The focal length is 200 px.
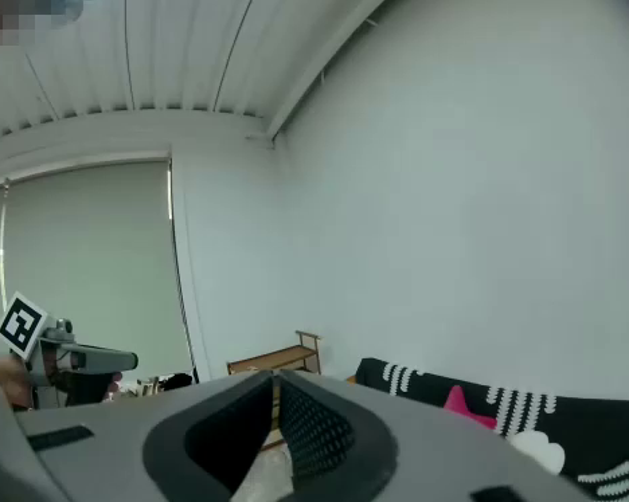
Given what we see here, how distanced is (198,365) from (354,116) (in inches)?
89.65

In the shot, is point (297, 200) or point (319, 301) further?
point (297, 200)

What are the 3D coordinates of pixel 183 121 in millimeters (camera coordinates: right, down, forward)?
(-1308, -1435, 1736)

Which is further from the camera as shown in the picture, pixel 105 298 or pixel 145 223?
pixel 145 223

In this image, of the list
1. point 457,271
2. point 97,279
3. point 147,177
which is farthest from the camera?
point 147,177

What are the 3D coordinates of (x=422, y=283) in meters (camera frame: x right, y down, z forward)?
(0.590, 0.164, 1.059)

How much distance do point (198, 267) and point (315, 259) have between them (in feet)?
3.322

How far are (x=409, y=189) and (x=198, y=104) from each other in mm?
2159

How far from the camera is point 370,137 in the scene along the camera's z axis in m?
1.322

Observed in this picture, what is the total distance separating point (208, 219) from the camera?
1.674m

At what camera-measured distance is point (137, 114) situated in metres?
1.478

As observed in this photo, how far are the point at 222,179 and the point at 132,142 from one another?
3.285 ft

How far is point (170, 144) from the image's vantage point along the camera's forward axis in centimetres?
163.0

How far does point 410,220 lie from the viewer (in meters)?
1.130

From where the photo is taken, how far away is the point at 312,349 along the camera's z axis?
62.74 inches

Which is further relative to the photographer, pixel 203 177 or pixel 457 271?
pixel 203 177

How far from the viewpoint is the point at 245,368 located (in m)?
1.287

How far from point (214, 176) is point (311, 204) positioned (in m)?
0.975

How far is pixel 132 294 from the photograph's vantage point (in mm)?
1239

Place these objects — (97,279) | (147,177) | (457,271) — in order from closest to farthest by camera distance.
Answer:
(457,271) → (97,279) → (147,177)

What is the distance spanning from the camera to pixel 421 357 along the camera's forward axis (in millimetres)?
1009

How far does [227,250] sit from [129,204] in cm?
103.3

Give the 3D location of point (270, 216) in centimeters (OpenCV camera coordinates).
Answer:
(-42.7, -34.8, 199.9)
